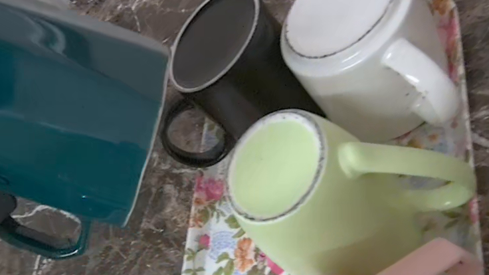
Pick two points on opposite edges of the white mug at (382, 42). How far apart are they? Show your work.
True size ≈ 8.3 cm
Edge pixels: (294, 73), (436, 25)
Size in the image = sqrt((436 - 294)^2 + (73 - 25)^2) = 150 px
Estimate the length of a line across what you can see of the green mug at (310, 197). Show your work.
True size ≈ 11.6 cm
Edge pixels: (227, 172), (422, 232)
Size in the image = sqrt((422 - 227)^2 + (232 - 172)^2) = 204 px
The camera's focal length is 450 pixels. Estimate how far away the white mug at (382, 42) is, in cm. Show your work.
Distance from the camera = focal length * true size / size in the image = 450 * 8.3 / 150 = 24.9 cm
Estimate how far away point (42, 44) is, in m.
0.169
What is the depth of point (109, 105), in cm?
17.3
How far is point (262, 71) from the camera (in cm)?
28.0
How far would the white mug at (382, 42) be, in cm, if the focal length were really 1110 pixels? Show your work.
Distance from the camera = focal length * true size / size in the image = 1110 * 8.3 / 150 = 61.4 cm
